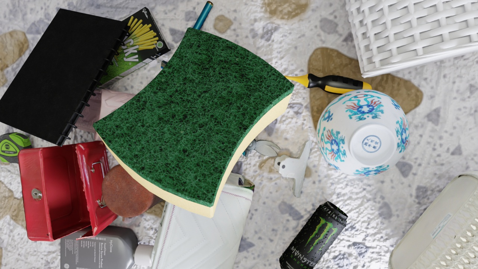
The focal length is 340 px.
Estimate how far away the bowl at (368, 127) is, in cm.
52.6
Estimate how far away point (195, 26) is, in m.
0.591
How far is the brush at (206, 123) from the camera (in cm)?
51.5
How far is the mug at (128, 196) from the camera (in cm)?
58.8
